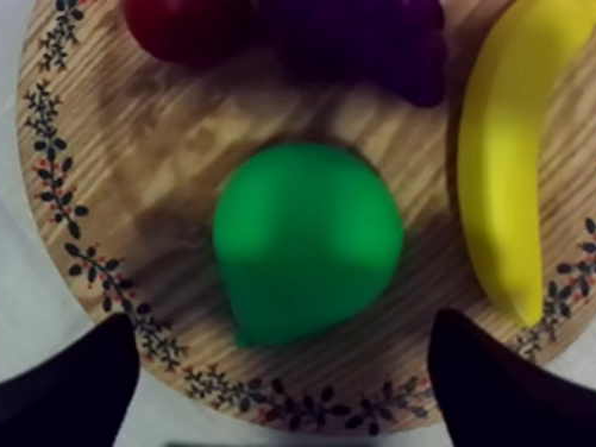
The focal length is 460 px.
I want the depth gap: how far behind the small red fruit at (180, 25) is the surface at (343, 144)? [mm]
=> About 35 mm further away.
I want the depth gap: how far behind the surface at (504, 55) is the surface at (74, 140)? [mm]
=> About 47 mm further away.
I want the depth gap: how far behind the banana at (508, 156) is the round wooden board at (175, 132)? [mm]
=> About 44 mm further away.
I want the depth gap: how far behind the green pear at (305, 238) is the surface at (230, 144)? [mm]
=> About 52 mm further away.
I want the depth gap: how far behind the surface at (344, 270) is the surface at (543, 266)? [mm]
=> About 36 mm further away.
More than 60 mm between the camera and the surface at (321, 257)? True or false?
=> True
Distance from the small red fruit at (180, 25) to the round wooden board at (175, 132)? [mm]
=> Roughly 52 mm in a straight line.
